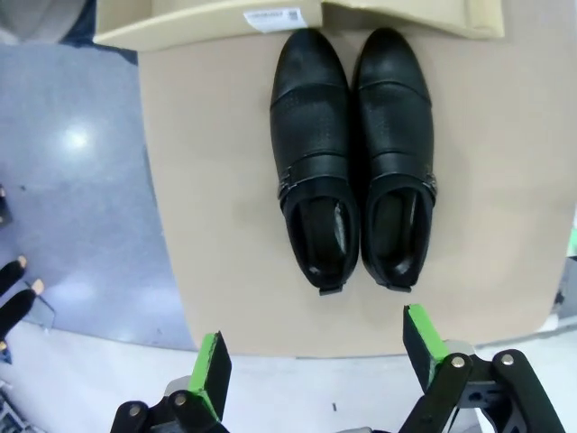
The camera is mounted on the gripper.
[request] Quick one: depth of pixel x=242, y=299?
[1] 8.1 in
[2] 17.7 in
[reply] 2
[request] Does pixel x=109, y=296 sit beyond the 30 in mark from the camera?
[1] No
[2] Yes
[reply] 2
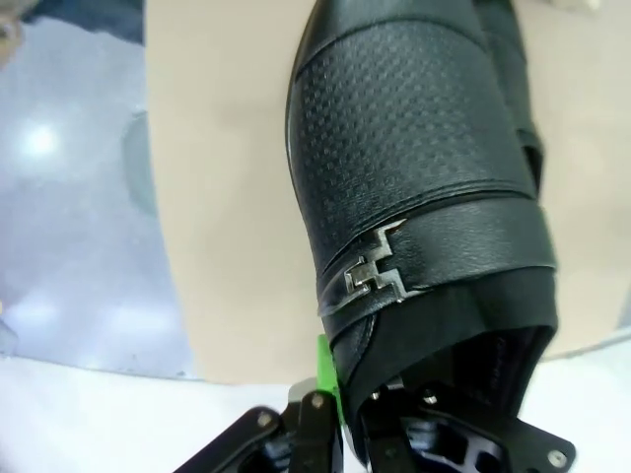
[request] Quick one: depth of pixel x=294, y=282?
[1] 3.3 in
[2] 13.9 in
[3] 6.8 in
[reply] 2
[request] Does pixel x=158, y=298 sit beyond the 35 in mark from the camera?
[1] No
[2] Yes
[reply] 2
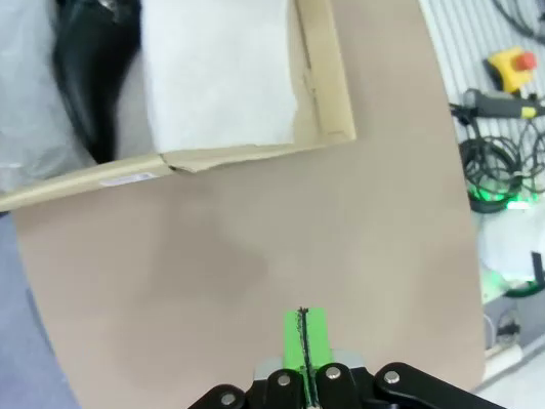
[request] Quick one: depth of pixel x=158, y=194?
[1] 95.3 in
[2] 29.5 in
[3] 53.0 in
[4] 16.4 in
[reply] 4
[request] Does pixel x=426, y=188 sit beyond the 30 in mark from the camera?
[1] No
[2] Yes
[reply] 1
